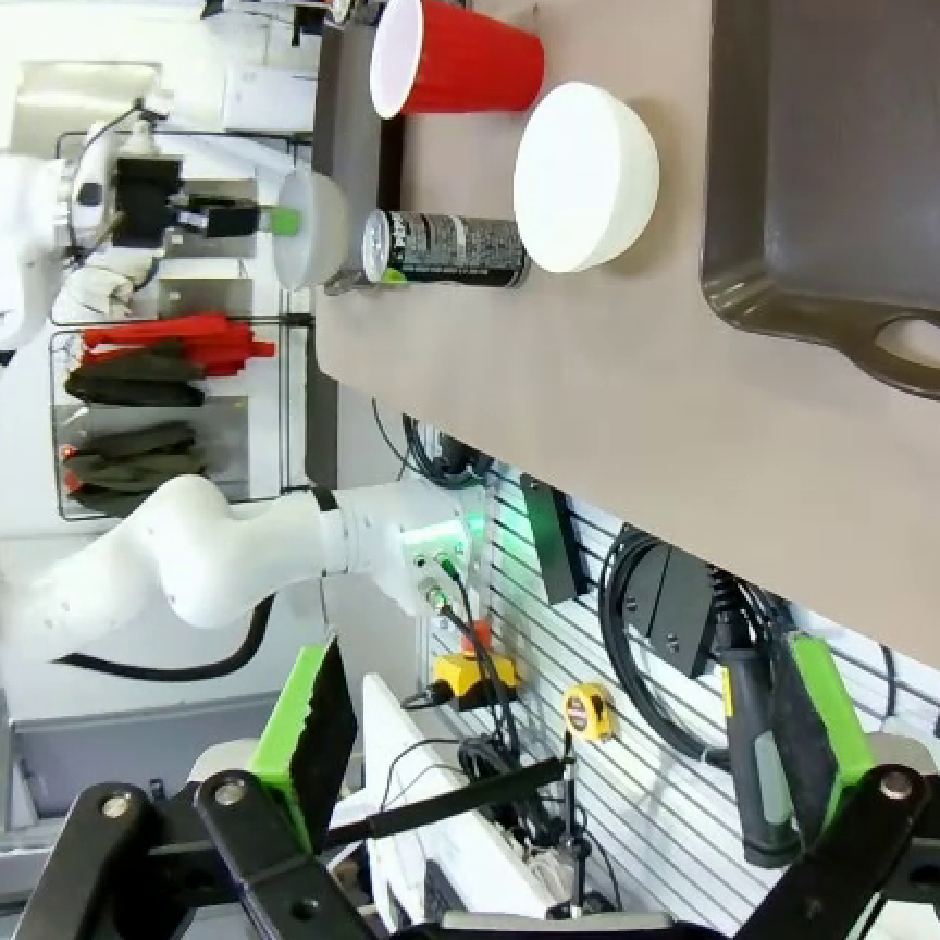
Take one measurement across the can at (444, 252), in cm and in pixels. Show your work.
True size: about 4.6 cm
Opposite edges: (444, 281), (445, 215)
Apparent size = sqrt((445 - 444)^2 + (281 - 215)^2) = 66 px
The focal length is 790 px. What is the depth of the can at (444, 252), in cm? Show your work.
Distance = focal length * true size / apparent size = 790 * 4.6 / 66 = 55.1 cm
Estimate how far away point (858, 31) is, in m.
0.309
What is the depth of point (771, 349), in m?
0.384
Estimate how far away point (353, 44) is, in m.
0.873
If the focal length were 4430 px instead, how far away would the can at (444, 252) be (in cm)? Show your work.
Distance = focal length * true size / apparent size = 4430 * 4.6 / 66 = 308.8 cm
